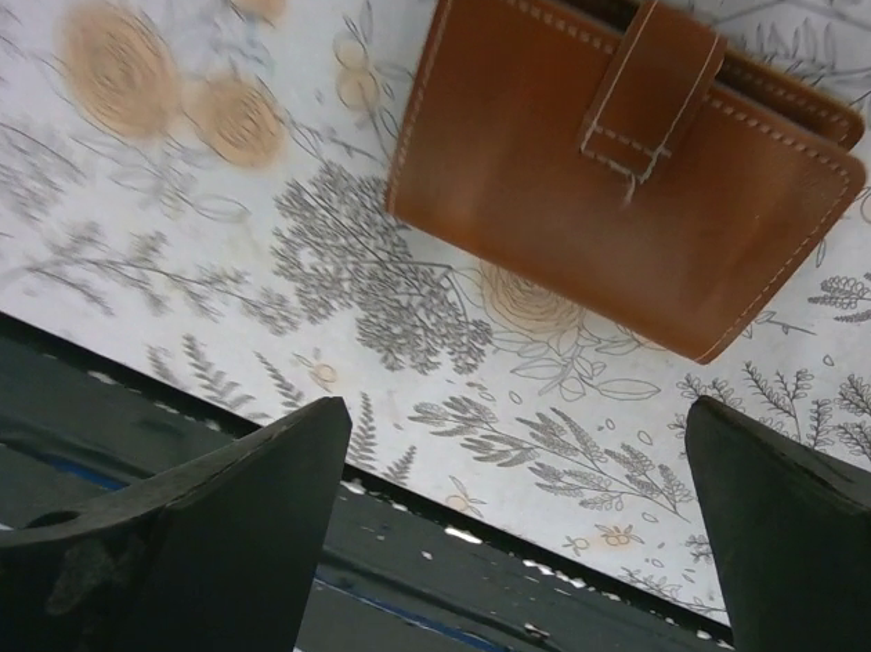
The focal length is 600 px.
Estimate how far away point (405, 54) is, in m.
0.168
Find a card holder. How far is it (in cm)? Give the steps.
Position in the image: (631, 165)
Opposite edges: (422, 58), (813, 246)
Apparent span = √((813 - 422)² + (246 - 58)²) = 434 px
Real span ≈ 10.2 cm
Distance = focal length · real span / apparent span = 600 · 10.2 / 434 = 14.1 cm
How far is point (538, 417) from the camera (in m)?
0.215
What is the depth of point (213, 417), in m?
0.245
